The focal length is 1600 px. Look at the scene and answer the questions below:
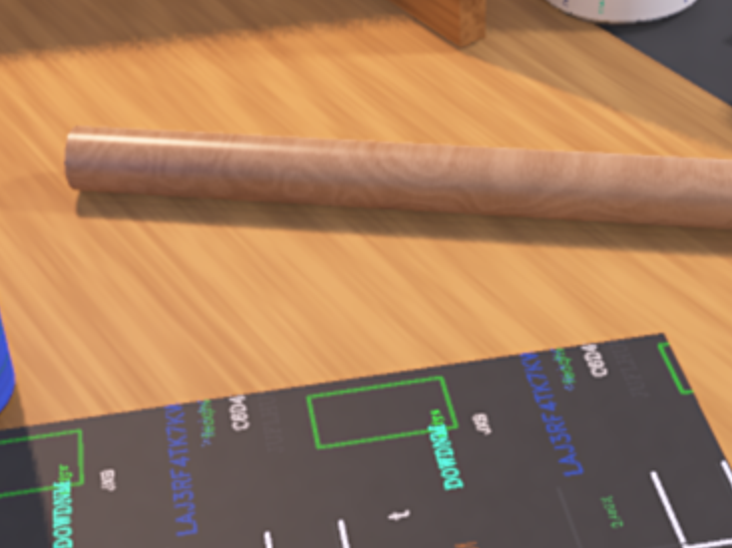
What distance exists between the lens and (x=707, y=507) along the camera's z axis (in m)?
0.46

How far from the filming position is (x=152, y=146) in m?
0.59

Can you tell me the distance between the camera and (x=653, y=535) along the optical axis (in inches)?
17.71

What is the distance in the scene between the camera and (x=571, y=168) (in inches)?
22.44

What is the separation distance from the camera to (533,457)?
47.6cm

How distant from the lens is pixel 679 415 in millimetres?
487
